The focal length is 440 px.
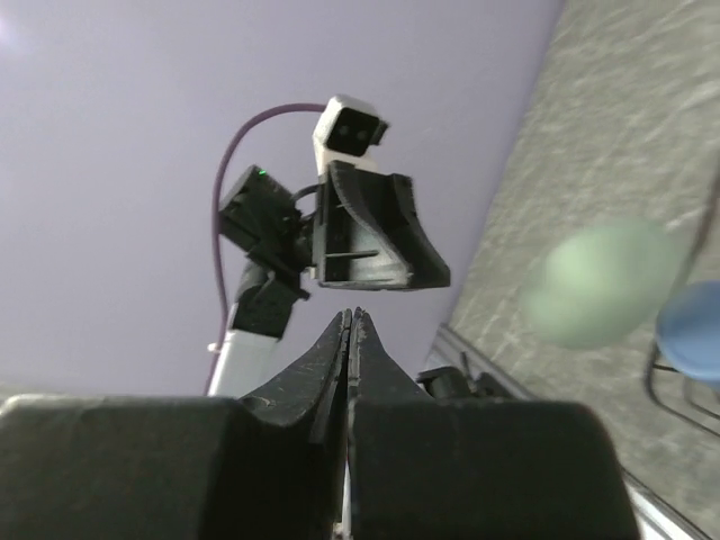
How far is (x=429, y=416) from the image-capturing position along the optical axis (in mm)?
33

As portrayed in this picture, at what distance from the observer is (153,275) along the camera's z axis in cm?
75.1

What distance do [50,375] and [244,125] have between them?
1.760 feet

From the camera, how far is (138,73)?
68.3cm

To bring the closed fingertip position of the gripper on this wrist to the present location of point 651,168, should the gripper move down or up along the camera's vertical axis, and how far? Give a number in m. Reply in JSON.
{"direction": "up", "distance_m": 0.140}

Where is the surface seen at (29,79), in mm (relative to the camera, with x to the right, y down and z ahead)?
(-504, -281, 650)

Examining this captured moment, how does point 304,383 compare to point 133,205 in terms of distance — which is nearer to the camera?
point 304,383

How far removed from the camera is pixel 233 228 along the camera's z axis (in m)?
0.404

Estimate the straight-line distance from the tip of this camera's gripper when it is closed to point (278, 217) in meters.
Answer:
0.278

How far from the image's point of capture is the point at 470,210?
87.4 centimetres

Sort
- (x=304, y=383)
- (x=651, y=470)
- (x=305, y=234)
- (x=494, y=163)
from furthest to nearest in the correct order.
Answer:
(x=494, y=163)
(x=651, y=470)
(x=305, y=234)
(x=304, y=383)

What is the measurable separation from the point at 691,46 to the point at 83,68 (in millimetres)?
835

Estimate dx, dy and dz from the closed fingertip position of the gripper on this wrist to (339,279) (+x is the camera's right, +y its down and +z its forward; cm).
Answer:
(-1.7, -1.0, 18.9)

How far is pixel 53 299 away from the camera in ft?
2.363

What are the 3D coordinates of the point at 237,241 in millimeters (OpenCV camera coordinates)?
(-121, -25, 410)

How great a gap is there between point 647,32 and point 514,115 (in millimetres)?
273

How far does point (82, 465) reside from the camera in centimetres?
3.1

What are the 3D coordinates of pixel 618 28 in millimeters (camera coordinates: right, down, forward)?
(376, -361, 659)

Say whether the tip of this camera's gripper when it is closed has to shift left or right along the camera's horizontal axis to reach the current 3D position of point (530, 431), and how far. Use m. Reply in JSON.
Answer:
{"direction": "right", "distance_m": 0.017}

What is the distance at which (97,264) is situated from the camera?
0.726m

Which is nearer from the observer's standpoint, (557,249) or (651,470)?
(651,470)

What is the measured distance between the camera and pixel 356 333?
0.120 metres

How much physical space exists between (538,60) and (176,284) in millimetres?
791

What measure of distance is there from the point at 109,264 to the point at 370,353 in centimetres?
76.1

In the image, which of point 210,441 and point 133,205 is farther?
point 133,205

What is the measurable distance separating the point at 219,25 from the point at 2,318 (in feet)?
1.932

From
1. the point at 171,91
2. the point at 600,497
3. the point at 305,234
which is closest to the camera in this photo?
the point at 600,497
